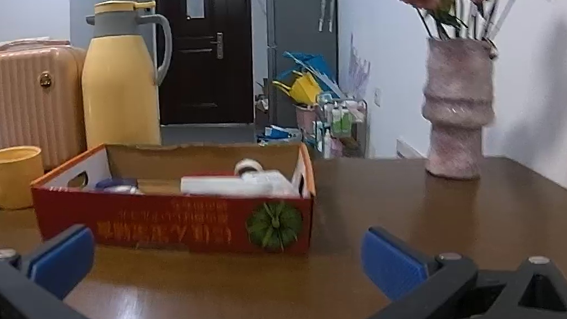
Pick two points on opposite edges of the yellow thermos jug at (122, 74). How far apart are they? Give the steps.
Real size ≈ 15.0 cm
Edge pixels: (82, 73), (164, 77)
Apparent size = √((164 − 82)² + (77 − 73)²) = 82 px
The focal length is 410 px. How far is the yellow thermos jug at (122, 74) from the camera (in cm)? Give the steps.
Depth = focal length × real size / apparent size = 410 × 15.0 / 82 = 75.0 cm
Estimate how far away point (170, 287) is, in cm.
37.4
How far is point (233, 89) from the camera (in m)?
5.039
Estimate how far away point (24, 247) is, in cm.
44.7
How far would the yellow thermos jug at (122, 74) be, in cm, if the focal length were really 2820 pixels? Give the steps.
Depth = focal length × real size / apparent size = 2820 × 15.0 / 82 = 515.9 cm
